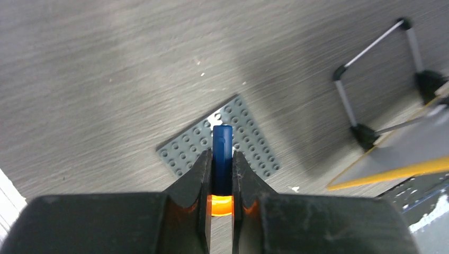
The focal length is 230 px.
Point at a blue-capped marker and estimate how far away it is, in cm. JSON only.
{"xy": [222, 145], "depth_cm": 12.5}
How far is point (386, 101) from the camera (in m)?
0.373
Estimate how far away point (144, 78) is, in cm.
26.5
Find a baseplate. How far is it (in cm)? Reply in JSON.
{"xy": [180, 152], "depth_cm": 29.1}
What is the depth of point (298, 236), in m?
0.031
